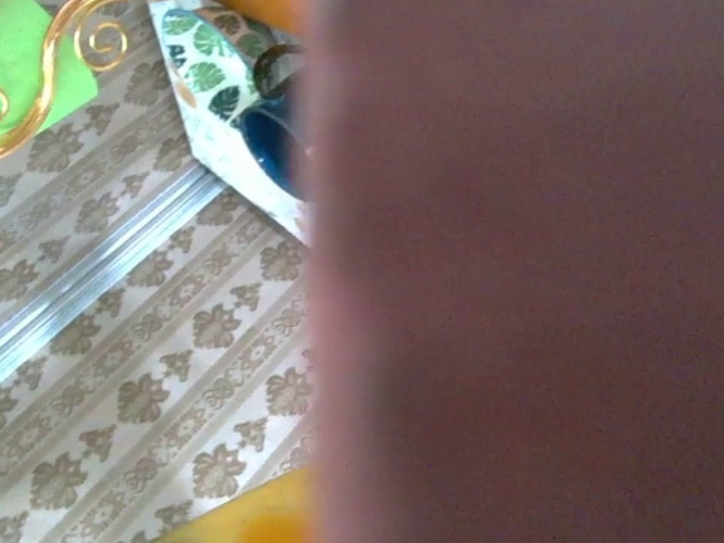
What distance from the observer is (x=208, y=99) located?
55.1cm

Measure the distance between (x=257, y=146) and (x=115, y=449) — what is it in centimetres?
48.8

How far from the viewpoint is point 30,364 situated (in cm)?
78.8

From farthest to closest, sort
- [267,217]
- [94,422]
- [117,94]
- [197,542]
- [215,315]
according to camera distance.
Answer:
[267,217] > [215,315] > [94,422] > [117,94] > [197,542]

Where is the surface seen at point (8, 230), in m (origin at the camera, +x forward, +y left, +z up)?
(0.677, 0.413, 0.048)

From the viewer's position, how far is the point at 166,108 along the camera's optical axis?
0.762 meters

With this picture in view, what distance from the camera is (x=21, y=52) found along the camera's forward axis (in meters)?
0.348

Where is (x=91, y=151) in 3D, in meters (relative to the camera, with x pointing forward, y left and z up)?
(0.705, 0.329, 0.147)

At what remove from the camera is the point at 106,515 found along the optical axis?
0.719 m

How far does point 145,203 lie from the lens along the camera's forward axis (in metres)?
0.859

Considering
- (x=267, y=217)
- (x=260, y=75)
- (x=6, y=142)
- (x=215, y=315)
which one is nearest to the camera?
(x=6, y=142)

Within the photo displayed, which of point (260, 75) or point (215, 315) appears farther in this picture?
point (215, 315)

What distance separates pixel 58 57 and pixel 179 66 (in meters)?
0.189

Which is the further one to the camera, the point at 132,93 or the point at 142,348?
the point at 142,348

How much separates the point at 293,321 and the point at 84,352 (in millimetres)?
288

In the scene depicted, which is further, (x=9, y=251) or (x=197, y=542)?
(x=9, y=251)

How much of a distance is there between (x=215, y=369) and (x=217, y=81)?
41.1 cm

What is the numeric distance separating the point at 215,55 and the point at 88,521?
57.1 centimetres

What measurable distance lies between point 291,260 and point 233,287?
0.095 m

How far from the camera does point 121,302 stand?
32.84 inches

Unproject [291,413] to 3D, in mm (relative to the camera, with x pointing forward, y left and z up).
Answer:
(786, 94, -190)

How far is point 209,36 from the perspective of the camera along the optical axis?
521 millimetres

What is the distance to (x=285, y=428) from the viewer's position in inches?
30.60
